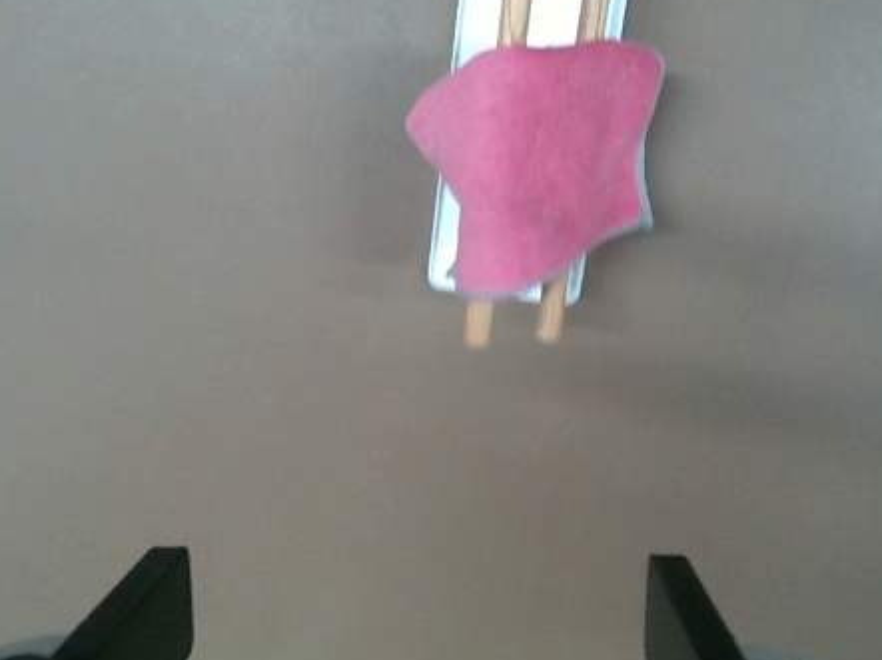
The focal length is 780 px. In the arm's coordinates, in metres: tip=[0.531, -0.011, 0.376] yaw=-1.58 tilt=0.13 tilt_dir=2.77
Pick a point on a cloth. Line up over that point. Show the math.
Cloth: at (531, 132)
Spot straight below the gripper: (472, 312)
Gap right in the picture: about 0.032 m
Gap up in the picture: about 0.095 m
Picture right, in the arm's axes = (cos(yaw), sin(yaw)) = (cos(-1.58), sin(-1.58)) = (-0.009, -1.000)
Picture up, in the arm's axes = (-sin(yaw), cos(yaw)) = (1.000, -0.009)
Move = gap right * picture right + gap up * picture up = 0.032 * (-0.009, -1.000) + 0.095 * (1.000, -0.009) = (0.095, -0.033) m
Goal = tip + move = (0.531, -0.011) + (0.095, -0.033) = (0.626, -0.044) m
Length of the move = sqrt(0.095^2 + (-0.033)^2) = 0.101 m
Already lined up (within 0.02 m)? 0.101 >= 0.02, so no
